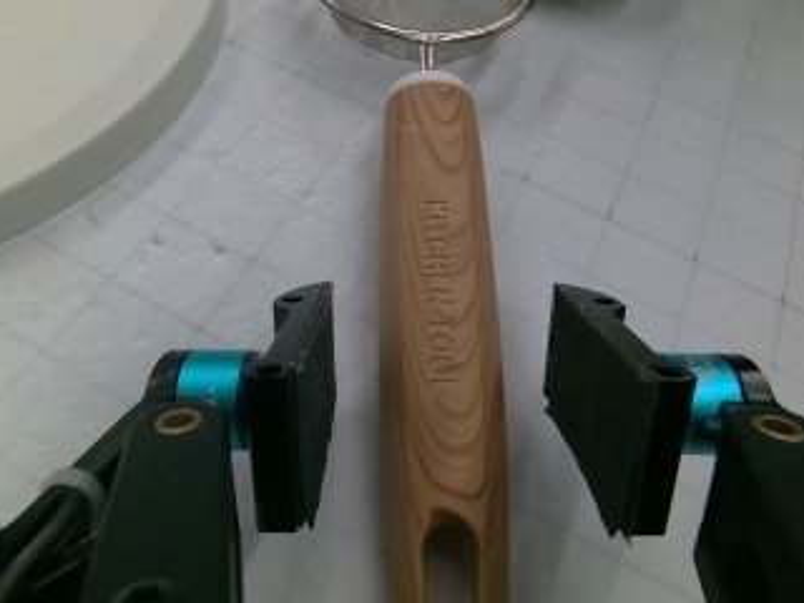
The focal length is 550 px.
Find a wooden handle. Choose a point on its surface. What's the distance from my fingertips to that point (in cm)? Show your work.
Where the fingertips would meet: pixel (439, 332), depth ≈ 11.2 cm
Wooden handle: pixel (438, 345), depth ≈ 9.7 cm
Ahead = object depth - fingertip depth = 9.7 - 11.2 = -1.5 cm
Right of the fingertips ≈ -0.2 cm
Down from the fingertips ≈ 0.2 cm
Total distance = √(ahead² + right² + down²) = √((-1.5)² + (-0.2)² + 0.2²) = 1.5 cm
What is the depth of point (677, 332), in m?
0.129
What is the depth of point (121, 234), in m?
0.124
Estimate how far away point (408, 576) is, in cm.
8.6
